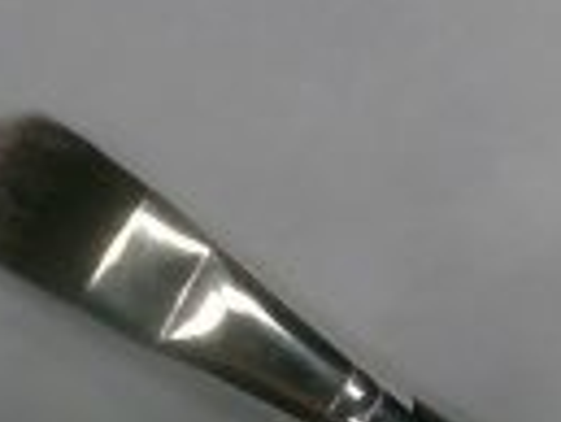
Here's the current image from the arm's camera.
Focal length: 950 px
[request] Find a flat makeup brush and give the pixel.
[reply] (x=232, y=341)
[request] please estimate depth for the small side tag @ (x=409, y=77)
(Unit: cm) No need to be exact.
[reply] I can't spot any small side tag.
